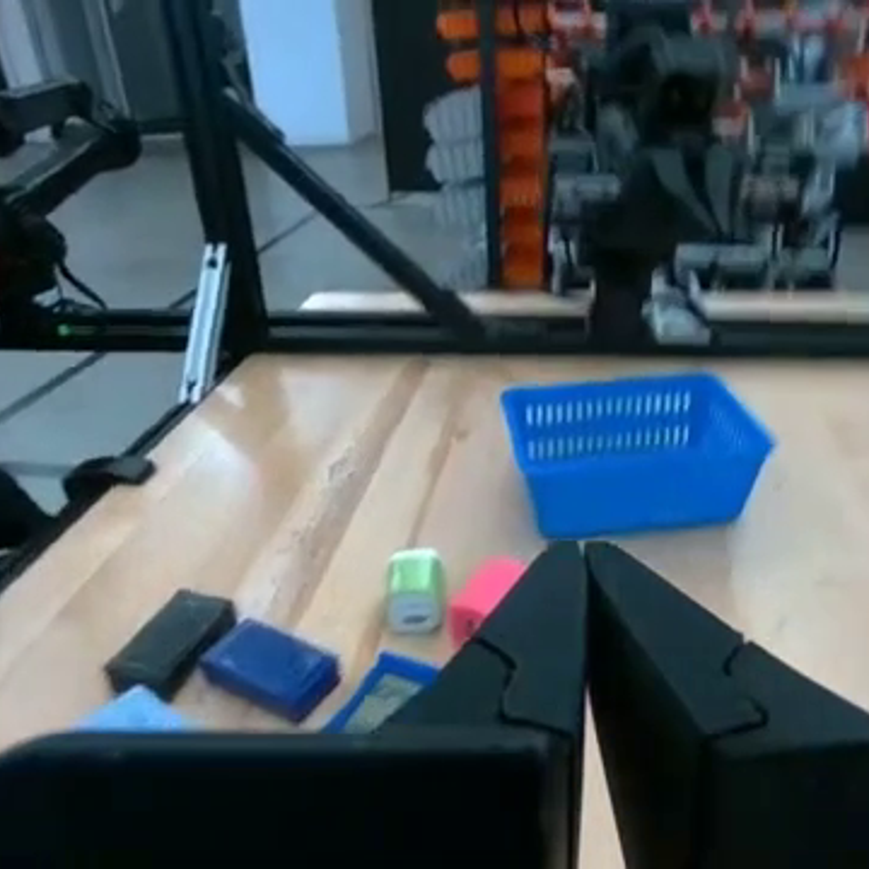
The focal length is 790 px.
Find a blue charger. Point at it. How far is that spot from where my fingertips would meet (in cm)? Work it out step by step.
Where the fingertips would meet: pixel (580, 572), depth ≈ 10.9 cm
Blue charger: pixel (261, 665), depth ≈ 37.0 cm
Ahead = object depth − fingertip depth = 37.0 − 10.9 = 26.1 cm
Right of the fingertips ≈ -12.5 cm
Down from the fingertips ≈ 8.9 cm
Distance = √(ahead² + right² + down²) = √(26.1² + (-12.5)² + 8.9²) = 30.3 cm
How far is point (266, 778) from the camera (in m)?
0.035
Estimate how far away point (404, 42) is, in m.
3.375
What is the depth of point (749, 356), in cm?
70.4
